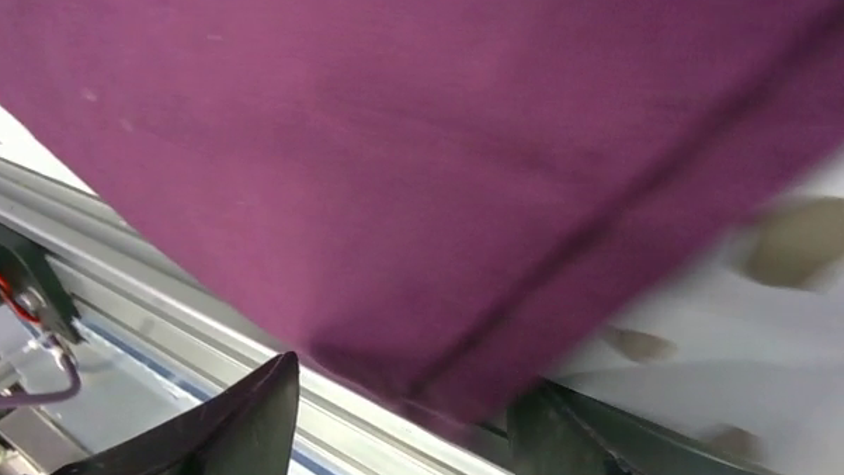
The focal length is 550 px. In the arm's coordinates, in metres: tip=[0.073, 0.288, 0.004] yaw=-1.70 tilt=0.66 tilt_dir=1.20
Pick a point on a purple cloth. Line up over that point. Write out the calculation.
Purple cloth: pixel (427, 163)
Where the gripper would land: (400, 369)
Error right in the picture ≈ 0.011 m
Error up in the picture ≈ 0.067 m
Picture right, in the arm's axes = (cos(yaw), sin(yaw)) = (cos(-1.70), sin(-1.70)) = (-0.129, -0.992)
Picture up, in the arm's axes = (-sin(yaw), cos(yaw)) = (0.992, -0.129)
Move = error right × picture right + error up × picture up = 0.011 × (-0.129, -0.992) + 0.067 × (0.992, -0.129) = (0.065, -0.020) m
New position = tip + move = (0.073, 0.288) + (0.065, -0.020) = (0.138, 0.268) m
Distance to move = √(0.065² + (-0.020)²) = 0.068 m
Lined up already (within 0.02 m)? 0.068 ≥ 0.02, so no
